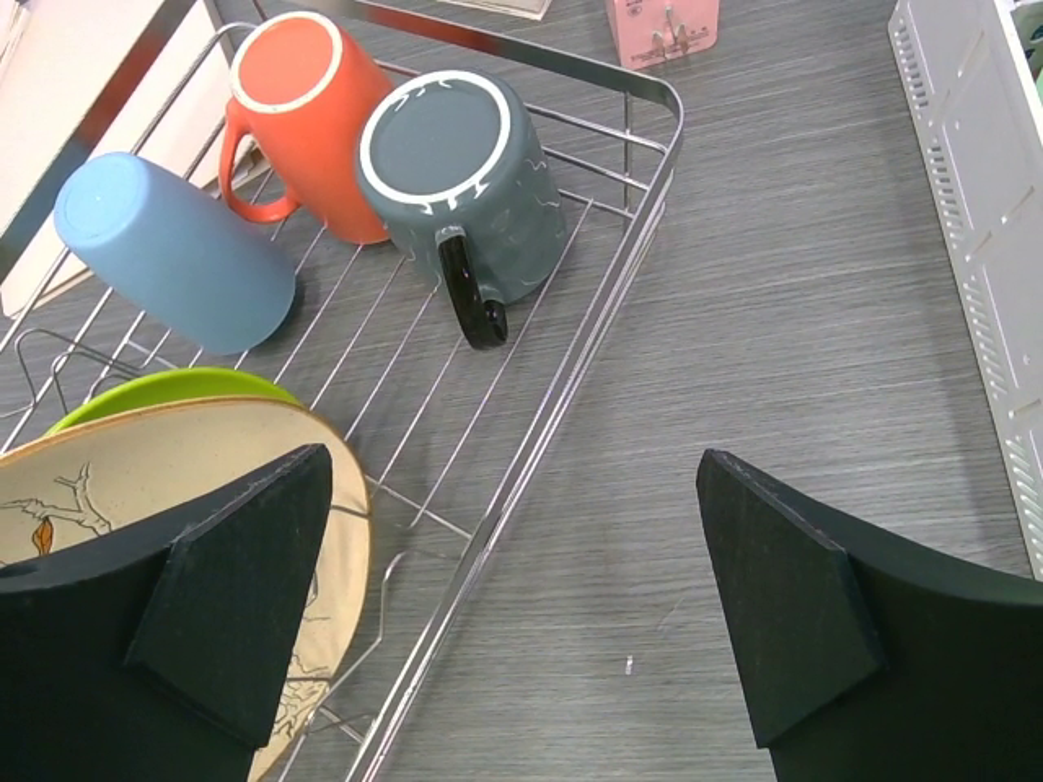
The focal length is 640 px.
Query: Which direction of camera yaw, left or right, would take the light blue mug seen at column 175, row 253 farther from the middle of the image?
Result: right
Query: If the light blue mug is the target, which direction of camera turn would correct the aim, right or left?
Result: left
